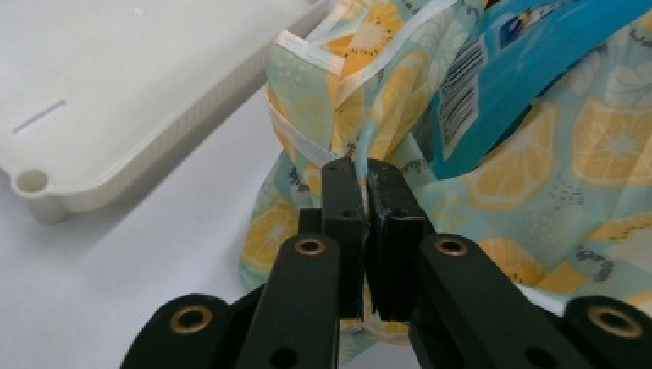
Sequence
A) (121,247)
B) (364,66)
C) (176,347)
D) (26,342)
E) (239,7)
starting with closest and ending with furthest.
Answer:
1. (176,347)
2. (364,66)
3. (26,342)
4. (121,247)
5. (239,7)

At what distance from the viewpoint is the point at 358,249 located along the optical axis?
0.082m

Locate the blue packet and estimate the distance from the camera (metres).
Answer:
[520,75], 0.145 metres

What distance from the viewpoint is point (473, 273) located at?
2.62 inches

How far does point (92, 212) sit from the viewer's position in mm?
213

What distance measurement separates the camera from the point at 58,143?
22.1 centimetres

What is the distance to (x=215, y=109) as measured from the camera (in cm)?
27.9

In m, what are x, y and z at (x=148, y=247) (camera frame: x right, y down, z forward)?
(-0.106, 0.038, 0.217)

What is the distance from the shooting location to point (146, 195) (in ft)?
0.754

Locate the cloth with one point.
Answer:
[332,107]

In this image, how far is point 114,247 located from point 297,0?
0.293 metres

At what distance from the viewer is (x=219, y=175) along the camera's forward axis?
0.256 m

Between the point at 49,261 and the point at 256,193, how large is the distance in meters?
0.125

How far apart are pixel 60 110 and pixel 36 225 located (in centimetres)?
7.7

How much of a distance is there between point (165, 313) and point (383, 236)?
4.5 cm

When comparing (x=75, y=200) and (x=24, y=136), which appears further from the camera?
(x=24, y=136)

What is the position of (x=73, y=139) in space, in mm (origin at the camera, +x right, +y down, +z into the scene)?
(-158, -28, 225)

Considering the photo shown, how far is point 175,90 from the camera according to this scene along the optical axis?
10.68 inches
